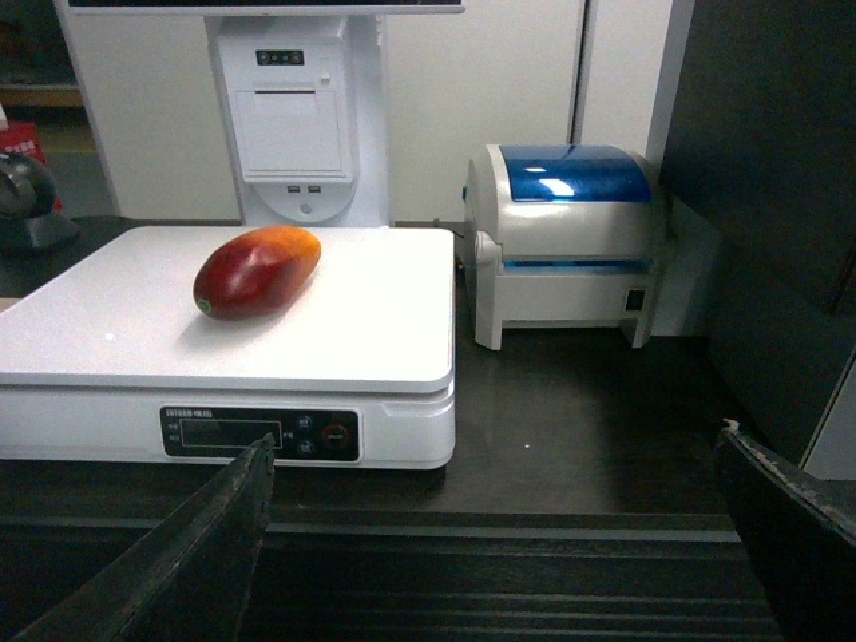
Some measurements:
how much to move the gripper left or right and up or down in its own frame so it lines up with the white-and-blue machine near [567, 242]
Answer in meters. 0.100 m right, 0.102 m down.
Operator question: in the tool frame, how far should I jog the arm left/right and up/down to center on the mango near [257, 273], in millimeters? 139 mm left, 84 mm down.
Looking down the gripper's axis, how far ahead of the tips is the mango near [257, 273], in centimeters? 27.0 cm.
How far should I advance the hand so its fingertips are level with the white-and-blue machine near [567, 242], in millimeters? 381 mm.
